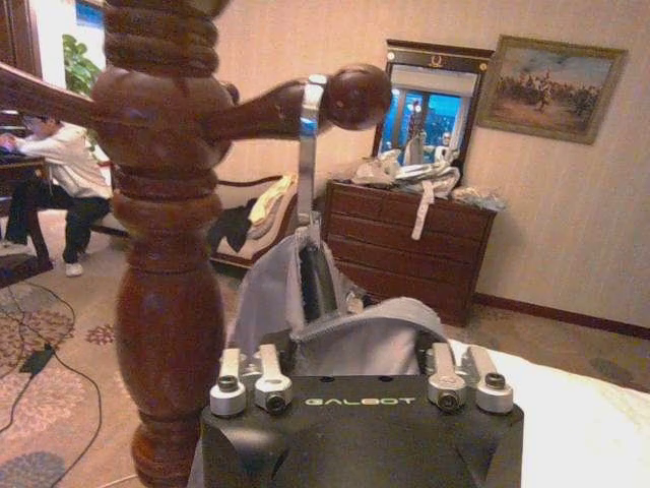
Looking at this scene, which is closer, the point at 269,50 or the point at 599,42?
the point at 599,42

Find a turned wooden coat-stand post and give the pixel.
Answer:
[164, 265]

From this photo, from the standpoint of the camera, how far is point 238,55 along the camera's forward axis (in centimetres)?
328.2

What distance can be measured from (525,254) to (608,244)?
601 mm

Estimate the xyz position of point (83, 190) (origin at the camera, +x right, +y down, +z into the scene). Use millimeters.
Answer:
(-1778, -424, 2909)

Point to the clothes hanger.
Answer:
(307, 151)

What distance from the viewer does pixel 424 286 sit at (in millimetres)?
2969

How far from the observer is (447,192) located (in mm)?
2810

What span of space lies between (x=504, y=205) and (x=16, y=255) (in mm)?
3488

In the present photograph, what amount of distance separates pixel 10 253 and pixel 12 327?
97.3 cm

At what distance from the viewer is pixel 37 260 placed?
290.2 centimetres

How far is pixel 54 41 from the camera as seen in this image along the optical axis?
3880 millimetres

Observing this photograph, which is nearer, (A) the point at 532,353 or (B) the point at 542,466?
(B) the point at 542,466

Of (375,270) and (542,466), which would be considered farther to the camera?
(375,270)

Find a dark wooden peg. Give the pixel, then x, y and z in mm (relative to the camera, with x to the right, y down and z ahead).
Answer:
(275, 109), at (-26, -72, 206)

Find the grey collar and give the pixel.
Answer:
(340, 330)

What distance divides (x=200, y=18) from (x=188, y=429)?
30.0cm

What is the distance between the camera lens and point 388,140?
3162mm

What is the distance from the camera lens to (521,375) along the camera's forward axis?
53.15 inches

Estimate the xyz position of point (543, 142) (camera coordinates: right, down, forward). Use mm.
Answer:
(1626, -790, 2971)

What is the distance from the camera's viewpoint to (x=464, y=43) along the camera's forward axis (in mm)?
2894
